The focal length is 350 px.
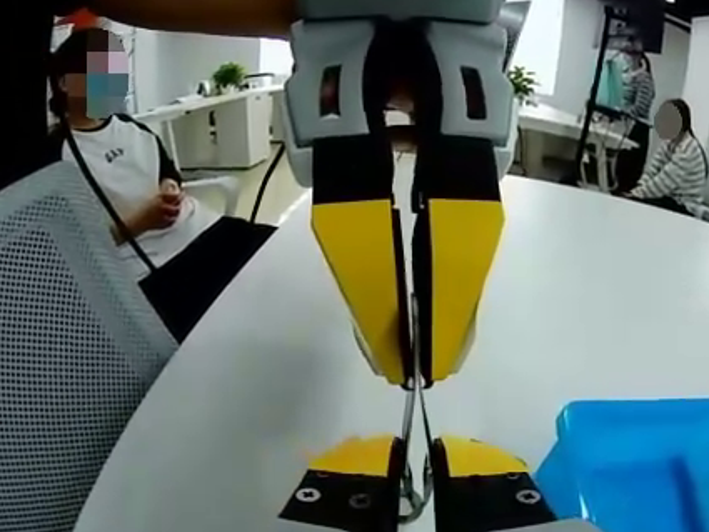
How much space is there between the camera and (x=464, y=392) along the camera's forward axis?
0.193 metres

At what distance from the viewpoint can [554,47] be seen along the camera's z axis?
299.1 centimetres

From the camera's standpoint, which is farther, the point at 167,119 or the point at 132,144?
the point at 167,119

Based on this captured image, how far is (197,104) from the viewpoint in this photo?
2601 mm

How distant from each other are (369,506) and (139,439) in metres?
0.171

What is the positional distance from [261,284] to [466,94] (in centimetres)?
23.7

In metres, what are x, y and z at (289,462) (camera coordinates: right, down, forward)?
(-0.037, 0.099, 0.159)

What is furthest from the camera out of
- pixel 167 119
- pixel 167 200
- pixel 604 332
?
pixel 167 119

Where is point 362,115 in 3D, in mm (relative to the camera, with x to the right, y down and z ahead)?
(1, -44, 98)

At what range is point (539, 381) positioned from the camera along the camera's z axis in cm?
19.5

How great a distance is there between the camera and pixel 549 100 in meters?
3.318

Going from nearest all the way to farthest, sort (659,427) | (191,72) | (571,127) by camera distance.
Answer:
(659,427) → (571,127) → (191,72)

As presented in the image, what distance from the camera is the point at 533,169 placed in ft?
8.004

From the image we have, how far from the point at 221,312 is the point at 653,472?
12.38 inches

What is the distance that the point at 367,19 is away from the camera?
0.110 metres

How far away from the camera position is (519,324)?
0.796 feet

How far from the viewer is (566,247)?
0.349 meters

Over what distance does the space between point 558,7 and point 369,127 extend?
4544mm

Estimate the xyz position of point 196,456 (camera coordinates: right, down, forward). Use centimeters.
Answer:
(-9.1, 10.0, 15.8)

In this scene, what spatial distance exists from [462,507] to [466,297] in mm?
51

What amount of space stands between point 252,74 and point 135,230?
4001 mm

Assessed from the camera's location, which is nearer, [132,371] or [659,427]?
[659,427]

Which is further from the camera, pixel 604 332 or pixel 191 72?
pixel 191 72
